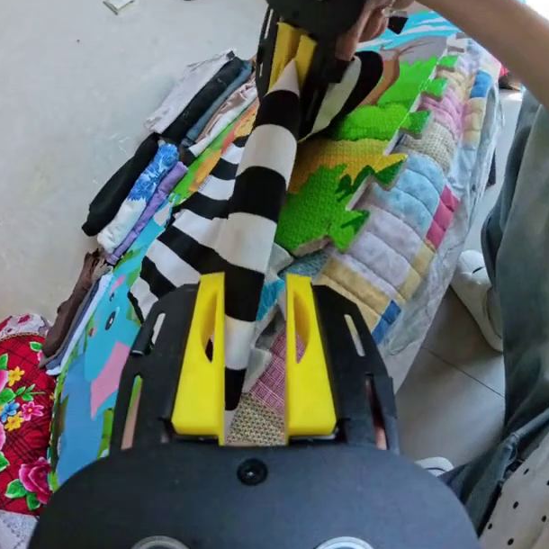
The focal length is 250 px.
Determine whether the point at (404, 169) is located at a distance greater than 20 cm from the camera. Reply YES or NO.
YES
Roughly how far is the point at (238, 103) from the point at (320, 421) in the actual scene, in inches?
39.2 in
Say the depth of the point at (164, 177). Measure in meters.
0.766 m
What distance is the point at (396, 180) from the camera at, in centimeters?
27.6 cm
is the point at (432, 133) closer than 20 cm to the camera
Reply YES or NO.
NO
